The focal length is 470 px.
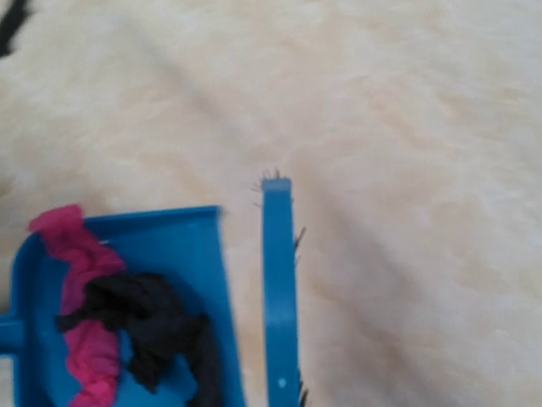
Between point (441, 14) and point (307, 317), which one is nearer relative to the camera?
point (307, 317)

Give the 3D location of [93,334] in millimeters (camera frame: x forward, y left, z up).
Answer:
(227, 90, -66)

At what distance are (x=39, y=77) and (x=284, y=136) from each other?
16.9cm

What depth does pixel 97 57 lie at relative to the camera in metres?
0.308

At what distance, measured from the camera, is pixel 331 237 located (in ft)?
0.912

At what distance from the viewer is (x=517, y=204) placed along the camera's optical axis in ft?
1.015

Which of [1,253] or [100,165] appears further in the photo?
[100,165]

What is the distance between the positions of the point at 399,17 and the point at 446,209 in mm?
172

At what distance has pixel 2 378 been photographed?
216 mm

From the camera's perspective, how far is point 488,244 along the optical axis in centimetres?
29.2

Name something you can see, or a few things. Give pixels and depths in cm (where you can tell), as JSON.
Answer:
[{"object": "black cable", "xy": [8, 23]}, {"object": "brush", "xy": [278, 312], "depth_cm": 11.1}, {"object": "dustpan", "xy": [192, 293], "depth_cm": 25.2}]

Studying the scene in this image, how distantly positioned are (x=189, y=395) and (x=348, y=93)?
0.724 ft

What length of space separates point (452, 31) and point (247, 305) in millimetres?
286

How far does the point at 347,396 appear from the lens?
0.240 meters

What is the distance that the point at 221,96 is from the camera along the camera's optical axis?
1.011 feet

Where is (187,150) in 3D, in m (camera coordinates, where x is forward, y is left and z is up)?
(0.288, 0.051, 0.032)

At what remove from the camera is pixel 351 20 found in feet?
1.173

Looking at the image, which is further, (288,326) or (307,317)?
(307,317)
